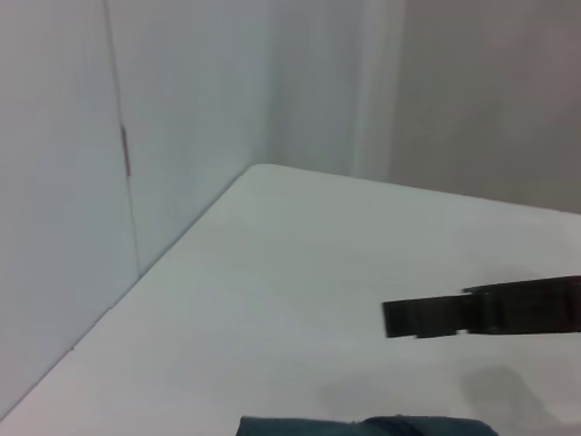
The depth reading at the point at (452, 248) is 68 centimetres.
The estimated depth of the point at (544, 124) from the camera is 135 centimetres.
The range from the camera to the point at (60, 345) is 52 centimetres.
